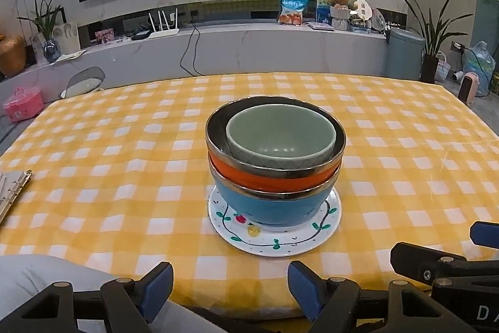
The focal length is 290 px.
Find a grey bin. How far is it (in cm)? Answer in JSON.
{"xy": [406, 45], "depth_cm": 128.8}
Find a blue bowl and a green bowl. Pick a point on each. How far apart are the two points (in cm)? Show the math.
Blue bowl: at (278, 210), depth ≈ 23.5 cm
Green bowl: at (270, 136), depth ≈ 24.8 cm
Difference across the image ≈ 6.6 cm
Depth difference = 24.8 − 23.5 = 1.3 cm
Total distance = √(difference across the image² + depth difference²) = √(6.6² + 1.3²) = 6.7 cm
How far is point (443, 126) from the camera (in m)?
0.43
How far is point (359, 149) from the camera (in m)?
0.38
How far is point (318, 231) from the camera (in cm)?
26.8
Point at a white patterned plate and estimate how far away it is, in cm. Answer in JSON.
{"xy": [257, 239], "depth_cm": 27.1}
